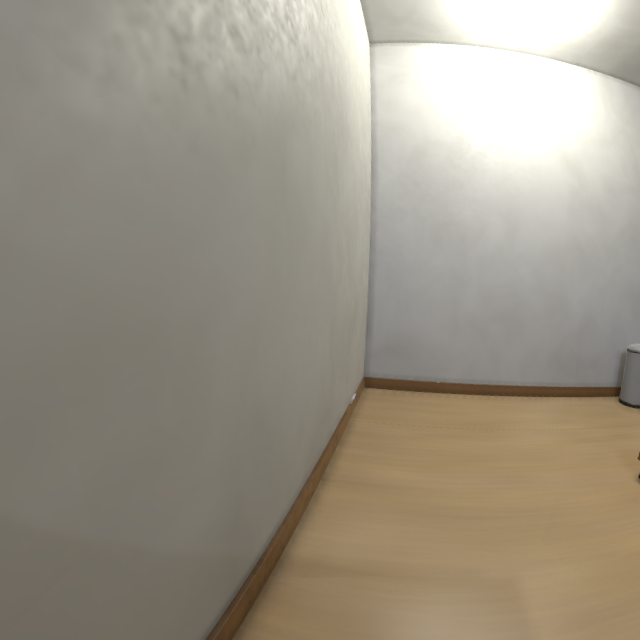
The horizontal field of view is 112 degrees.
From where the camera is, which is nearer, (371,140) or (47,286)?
(47,286)

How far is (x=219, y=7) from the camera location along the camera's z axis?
0.259m

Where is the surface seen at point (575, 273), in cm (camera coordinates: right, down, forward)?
(161.9, -29.5, 162.7)

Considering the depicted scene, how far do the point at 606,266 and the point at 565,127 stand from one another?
99.6cm

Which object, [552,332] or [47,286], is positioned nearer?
[47,286]

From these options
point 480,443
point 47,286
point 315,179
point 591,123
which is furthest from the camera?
point 591,123

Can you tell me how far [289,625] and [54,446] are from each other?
0.519 m

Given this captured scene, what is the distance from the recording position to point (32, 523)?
0.411 feet

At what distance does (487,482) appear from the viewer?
0.865 metres

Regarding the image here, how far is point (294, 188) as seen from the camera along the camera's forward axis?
591 millimetres

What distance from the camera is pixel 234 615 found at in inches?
14.27

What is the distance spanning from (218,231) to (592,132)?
2639 millimetres

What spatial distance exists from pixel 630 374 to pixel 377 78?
2.577 m

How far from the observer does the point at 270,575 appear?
0.520 m

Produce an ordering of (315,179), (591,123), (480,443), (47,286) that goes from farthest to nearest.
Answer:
(591,123)
(480,443)
(315,179)
(47,286)

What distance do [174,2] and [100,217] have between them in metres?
0.241

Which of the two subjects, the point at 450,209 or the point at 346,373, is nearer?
the point at 346,373

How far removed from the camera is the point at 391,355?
196.0cm

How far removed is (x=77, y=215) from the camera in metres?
0.172

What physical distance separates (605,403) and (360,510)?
182.7 cm

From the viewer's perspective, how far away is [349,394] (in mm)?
1469

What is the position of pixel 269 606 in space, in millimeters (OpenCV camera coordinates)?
(-93, 525, 435)

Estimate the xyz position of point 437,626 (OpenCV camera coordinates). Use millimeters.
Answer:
(208, 542, 373)
